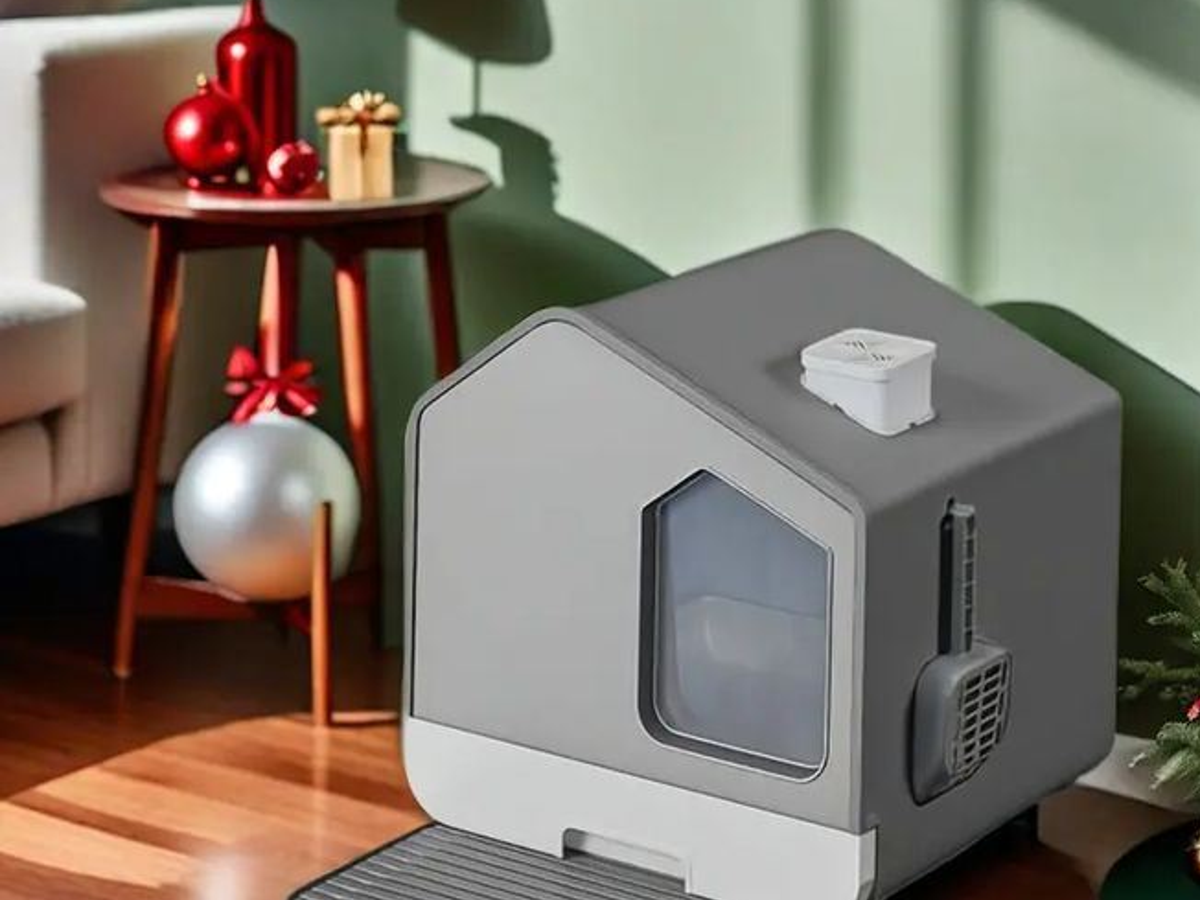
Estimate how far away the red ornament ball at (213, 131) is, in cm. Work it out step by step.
Edge pixels: (207, 77), (207, 187)
Actual size ≈ 13.0 cm
Size in pixels = 187 - 77 = 110 px
Focal length ≈ 4490 px
Distance = focal length · actual size / size in pixels = 4490 · 13.0 / 110 = 530.6 cm
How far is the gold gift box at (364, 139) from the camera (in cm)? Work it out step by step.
Edge pixels: (357, 91), (357, 200)
Actual size ≈ 12.9 cm
Size in pixels = 200 - 91 = 109 px
Distance = focal length · actual size / size in pixels = 4490 · 12.9 / 109 = 531.4 cm
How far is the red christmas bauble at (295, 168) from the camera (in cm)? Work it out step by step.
Edge pixels: (264, 168), (321, 168)
Actual size ≈ 6.7 cm
Size in pixels = 321 - 264 = 57 px
Distance = focal length · actual size / size in pixels = 4490 · 6.7 / 57 = 527.8 cm
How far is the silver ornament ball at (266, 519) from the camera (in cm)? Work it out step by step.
Edge pixels: (270, 412), (270, 602)
Actual size ≈ 22.3 cm
Size in pixels = 602 - 412 = 190 px
Distance = focal length · actual size / size in pixels = 4490 · 22.3 / 190 = 527.0 cm
